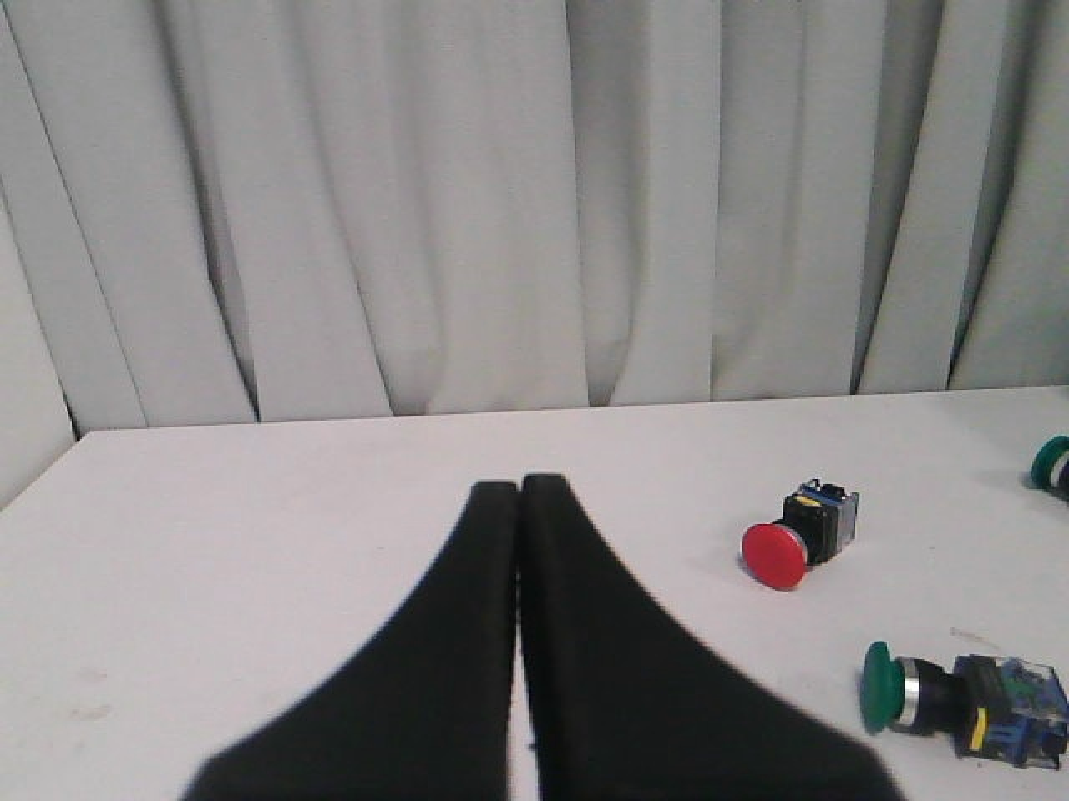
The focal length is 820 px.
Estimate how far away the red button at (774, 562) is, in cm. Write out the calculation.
True size ≈ 3.9 cm
Edges: (774, 524), (774, 588)
Size in pixels = 588 − 524 = 64 px
Distance = focal length × true size ÷ size in pixels = 820 × 3.9 ÷ 64 = 50.0 cm
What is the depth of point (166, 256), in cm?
64.1
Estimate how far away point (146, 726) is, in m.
0.408
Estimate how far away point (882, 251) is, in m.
0.688
